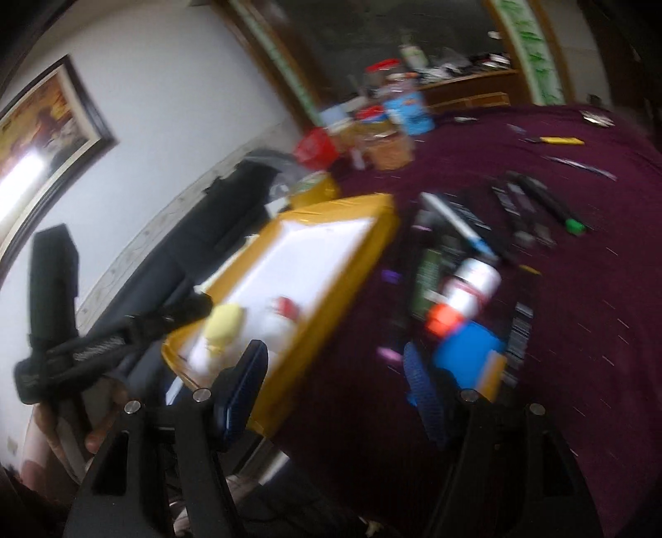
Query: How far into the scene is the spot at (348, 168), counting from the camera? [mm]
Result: It's 604 millimetres away.
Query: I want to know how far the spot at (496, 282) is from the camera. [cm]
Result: Somewhere near 18.9 centimetres.
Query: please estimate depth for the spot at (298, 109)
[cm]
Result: About 151.5 centimetres.
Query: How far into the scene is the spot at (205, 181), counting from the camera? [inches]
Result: Roughly 53.1 inches from the viewpoint.
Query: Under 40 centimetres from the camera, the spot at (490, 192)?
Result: yes
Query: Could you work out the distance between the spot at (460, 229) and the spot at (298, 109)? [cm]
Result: Approximately 176.8 centimetres.
